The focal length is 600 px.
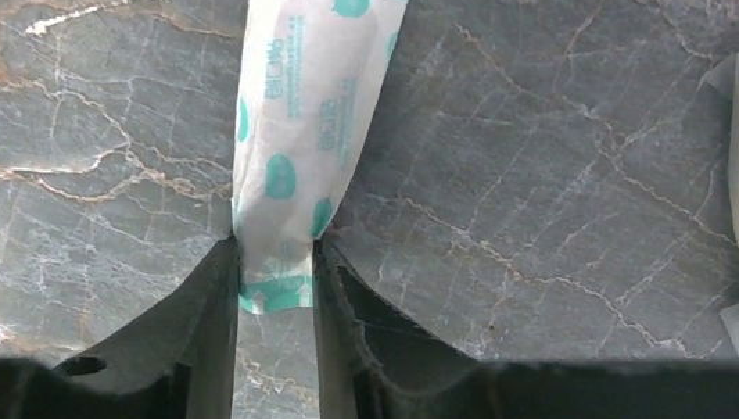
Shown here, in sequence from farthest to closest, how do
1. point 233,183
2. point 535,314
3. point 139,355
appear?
1. point 535,314
2. point 233,183
3. point 139,355

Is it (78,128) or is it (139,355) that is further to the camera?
(78,128)

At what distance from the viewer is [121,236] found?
0.481 feet

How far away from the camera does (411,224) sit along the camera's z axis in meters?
0.15

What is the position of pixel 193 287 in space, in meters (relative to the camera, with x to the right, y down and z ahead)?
(-0.032, 0.014, 0.106)

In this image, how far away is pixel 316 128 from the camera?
13.2 centimetres

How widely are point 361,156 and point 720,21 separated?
0.08 meters

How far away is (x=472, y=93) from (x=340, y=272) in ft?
0.17

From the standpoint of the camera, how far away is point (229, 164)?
14.0 cm

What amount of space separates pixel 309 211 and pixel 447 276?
41 mm

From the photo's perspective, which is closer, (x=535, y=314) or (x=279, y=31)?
(x=279, y=31)

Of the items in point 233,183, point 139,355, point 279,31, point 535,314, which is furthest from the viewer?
point 535,314

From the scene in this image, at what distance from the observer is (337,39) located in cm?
12.4

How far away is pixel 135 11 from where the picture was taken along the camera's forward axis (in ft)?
0.40

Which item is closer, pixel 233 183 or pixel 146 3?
pixel 146 3

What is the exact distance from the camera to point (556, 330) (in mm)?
171

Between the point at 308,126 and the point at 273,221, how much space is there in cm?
2.6

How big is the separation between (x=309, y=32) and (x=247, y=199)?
4.2 centimetres

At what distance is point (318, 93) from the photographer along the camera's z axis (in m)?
0.13

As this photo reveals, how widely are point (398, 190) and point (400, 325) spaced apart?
0.06 metres

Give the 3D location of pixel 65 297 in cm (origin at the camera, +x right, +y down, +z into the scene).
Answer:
(-8.2, 2.4, 15.4)

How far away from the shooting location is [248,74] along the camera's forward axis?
0.416ft

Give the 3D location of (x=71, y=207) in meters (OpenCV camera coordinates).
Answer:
(-0.075, 0.000, 0.142)
